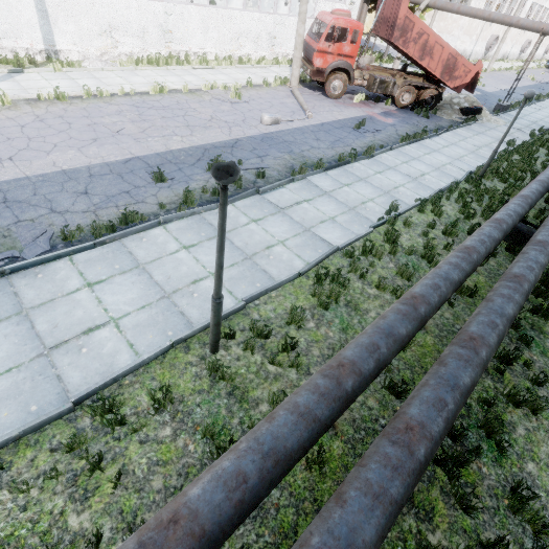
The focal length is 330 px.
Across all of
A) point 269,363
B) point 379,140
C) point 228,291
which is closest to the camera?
point 269,363

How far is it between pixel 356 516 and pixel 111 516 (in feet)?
9.12

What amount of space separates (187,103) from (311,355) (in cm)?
1284

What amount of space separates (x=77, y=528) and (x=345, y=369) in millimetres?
3471

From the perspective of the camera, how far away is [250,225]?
8465 mm

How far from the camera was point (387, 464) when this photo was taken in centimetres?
361

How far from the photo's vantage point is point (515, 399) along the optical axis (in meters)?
5.77

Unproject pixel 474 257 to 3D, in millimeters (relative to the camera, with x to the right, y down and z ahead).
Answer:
(4102, -355, 6701)

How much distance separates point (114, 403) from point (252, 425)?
1867 mm

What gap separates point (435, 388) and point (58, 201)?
8671 mm

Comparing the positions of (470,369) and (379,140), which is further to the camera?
(379,140)

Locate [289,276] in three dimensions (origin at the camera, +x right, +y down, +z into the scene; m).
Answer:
(0.32, 0.03, 7.11)

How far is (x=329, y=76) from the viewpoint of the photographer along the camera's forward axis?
57.4 feet

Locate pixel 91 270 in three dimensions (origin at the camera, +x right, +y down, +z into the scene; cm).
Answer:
(-353, -10, 663)

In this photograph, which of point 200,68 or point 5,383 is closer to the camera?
point 5,383

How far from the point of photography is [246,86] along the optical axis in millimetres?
17445

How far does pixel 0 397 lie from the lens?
188 inches

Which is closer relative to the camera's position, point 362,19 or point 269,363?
point 269,363

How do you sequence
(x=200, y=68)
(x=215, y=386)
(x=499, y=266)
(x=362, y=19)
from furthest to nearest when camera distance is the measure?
(x=362, y=19) → (x=200, y=68) → (x=499, y=266) → (x=215, y=386)

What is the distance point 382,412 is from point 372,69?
1905 cm

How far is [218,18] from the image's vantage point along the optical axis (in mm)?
19146

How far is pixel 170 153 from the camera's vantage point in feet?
34.8

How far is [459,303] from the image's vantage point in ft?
24.6
